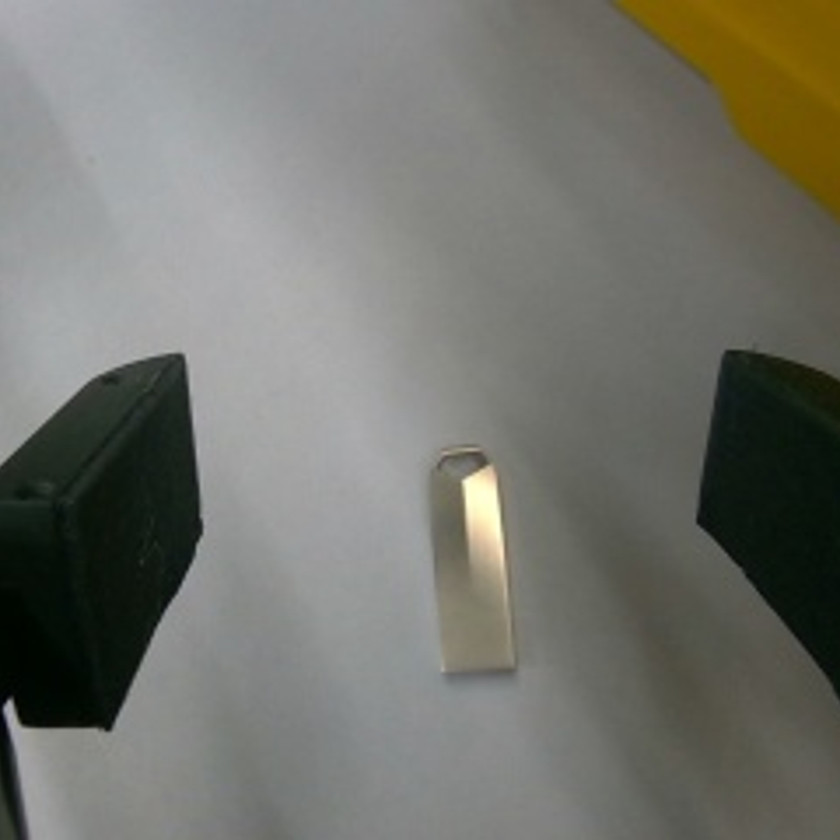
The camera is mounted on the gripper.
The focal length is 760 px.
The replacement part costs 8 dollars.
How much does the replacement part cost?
The replacement part costs 8 dollars.
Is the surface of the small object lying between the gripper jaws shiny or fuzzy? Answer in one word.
Shiny
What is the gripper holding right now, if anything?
The gripper isn't holding anything; its jaws are open.
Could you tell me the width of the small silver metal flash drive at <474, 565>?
0.5 inches.
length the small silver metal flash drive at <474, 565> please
1.5 inches.
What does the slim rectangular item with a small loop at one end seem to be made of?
Smooth metal
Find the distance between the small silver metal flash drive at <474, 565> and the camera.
5.1 inches.
